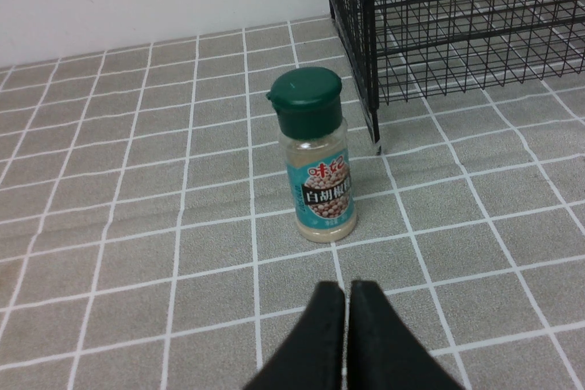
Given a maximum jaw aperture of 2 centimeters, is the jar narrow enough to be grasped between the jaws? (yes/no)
No
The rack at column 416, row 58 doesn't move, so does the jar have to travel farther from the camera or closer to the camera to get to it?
Farther
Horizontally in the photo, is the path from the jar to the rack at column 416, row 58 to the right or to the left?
Right
